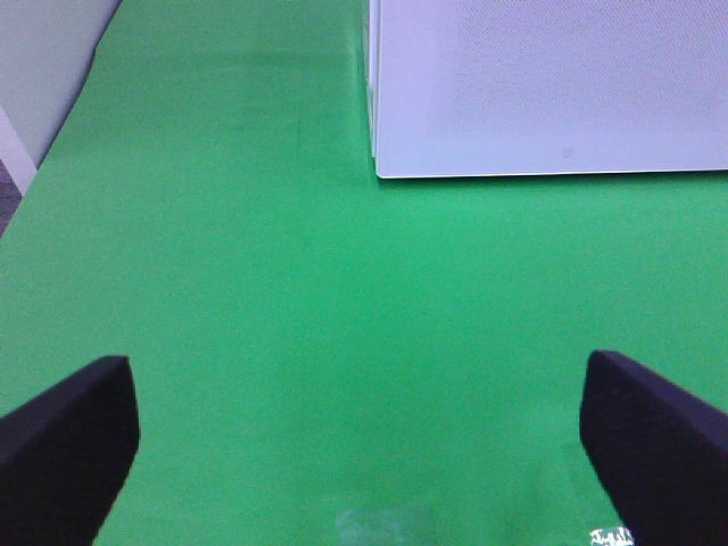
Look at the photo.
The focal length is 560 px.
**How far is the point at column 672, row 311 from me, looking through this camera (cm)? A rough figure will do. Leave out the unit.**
42

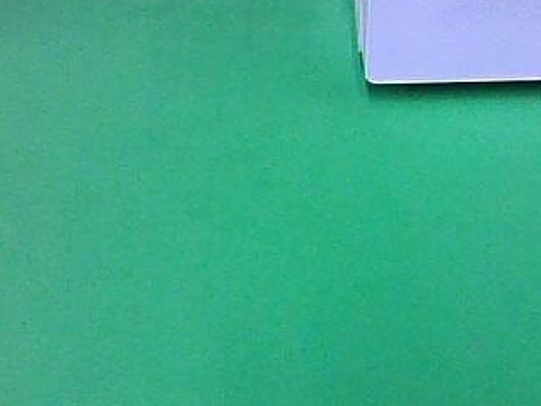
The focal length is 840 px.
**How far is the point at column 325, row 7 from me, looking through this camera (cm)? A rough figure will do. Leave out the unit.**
59

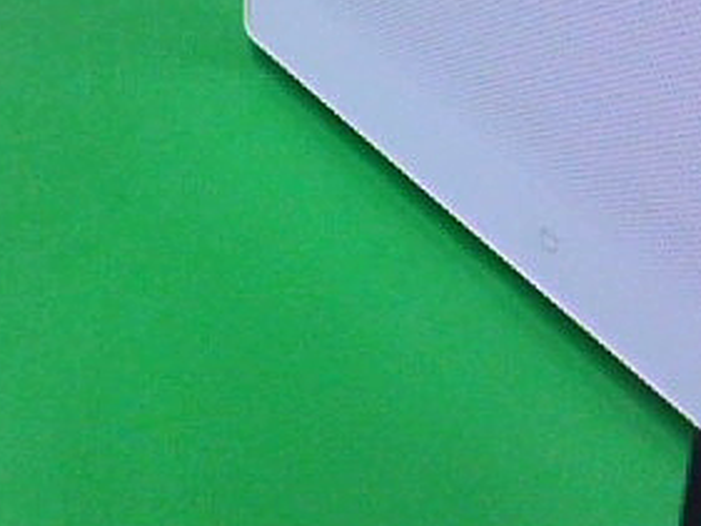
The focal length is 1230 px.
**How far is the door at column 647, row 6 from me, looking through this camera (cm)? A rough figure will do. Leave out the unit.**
35

